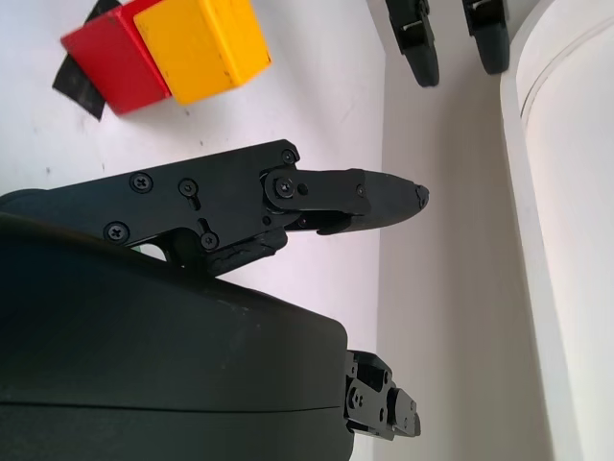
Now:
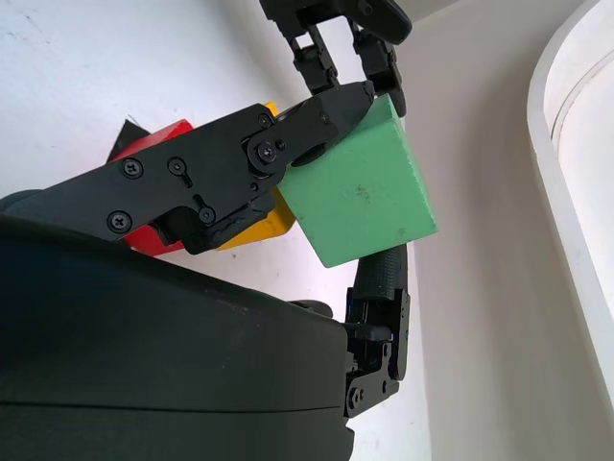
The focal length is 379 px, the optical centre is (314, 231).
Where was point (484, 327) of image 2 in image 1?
[437, 282]
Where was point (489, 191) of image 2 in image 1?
[457, 159]
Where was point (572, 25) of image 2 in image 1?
[552, 5]
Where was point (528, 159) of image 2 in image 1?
[496, 133]
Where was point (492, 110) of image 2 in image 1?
[470, 84]
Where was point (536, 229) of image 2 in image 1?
[495, 197]
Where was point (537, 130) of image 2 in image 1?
[505, 101]
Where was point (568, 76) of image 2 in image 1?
[544, 57]
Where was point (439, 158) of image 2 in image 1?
[415, 125]
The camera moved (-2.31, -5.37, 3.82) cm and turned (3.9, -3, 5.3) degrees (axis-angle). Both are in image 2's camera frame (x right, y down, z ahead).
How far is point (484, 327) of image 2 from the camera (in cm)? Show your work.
Same point in image 1: (437, 282)
Lens distortion: small
Corrected for the turn = (437, 282) rotated by (-3.9, 3, -5.3) degrees = (466, 297)
Shift in y = 297 − 327 = -30 px
Pixels from centre = 297 − 231 = 66 px
Depth = (focal length × move down − pixels from centre × move ahead) / shift = (379 × (-5.37) − 66 × 3.82) / (-30) = (-2035.23 − 252.12) / (-30) = -2287.35 / (-30) = 76.2 cm
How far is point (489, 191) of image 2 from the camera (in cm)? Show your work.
Same point in image 1: (457, 159)
Lens distortion: small
Corrected for the turn = (457, 159) rotated by (-3.9, 3, -5.3) degrees = (472, 170)
Shift in y = 170 − 191 = -21 px
Pixels from centre = 170 − 231 = -61 px
Depth = (focal length × move down − pixels from centre × move ahead) / shift = (379 × (-5.37) − (-61) × 3.82) / (-21) = (-2035.23 − (-233.02)) / (-21) = -1802.21 / (-21) = 85.8 cm
